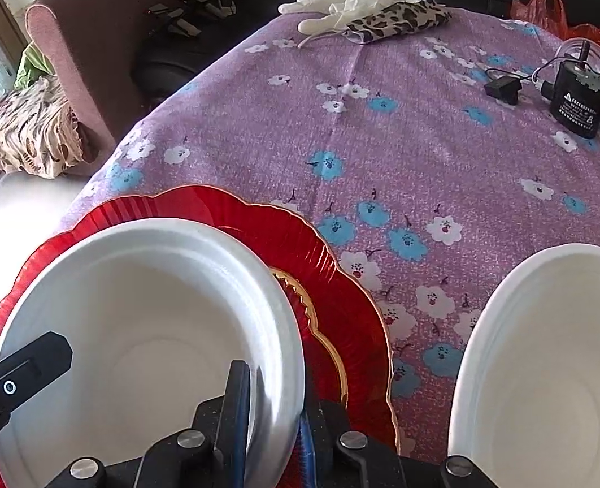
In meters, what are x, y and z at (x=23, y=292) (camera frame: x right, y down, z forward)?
(-0.143, 0.022, 0.137)

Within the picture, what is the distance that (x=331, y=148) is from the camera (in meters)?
0.232

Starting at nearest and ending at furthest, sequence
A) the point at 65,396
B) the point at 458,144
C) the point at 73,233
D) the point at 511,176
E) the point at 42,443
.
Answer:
the point at 42,443
the point at 65,396
the point at 73,233
the point at 511,176
the point at 458,144

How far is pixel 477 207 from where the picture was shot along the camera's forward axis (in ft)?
0.638

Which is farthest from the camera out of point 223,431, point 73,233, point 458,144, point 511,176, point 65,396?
point 458,144

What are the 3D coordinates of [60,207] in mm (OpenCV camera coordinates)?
(-1167, -211, 1415)

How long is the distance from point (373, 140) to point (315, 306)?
0.153 m

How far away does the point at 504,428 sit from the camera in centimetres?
11.8

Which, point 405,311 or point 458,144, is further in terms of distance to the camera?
point 458,144

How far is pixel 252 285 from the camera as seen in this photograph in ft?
0.380

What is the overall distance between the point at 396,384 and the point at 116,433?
13.4 cm

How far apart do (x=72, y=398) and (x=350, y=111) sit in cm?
26.6

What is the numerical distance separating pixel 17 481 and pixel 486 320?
0.622ft

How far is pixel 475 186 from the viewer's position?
204 millimetres

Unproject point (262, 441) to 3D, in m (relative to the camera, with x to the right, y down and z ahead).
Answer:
(-0.009, 0.054, 0.084)

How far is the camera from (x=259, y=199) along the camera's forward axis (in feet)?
0.693

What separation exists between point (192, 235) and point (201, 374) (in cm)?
6.1

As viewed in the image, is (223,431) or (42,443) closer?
(223,431)

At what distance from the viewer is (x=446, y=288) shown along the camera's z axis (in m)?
0.168

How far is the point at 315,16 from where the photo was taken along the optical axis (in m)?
0.389

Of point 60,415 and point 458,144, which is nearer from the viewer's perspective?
point 60,415

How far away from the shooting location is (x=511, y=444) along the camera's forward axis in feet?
0.376

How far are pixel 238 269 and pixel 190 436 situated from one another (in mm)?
62
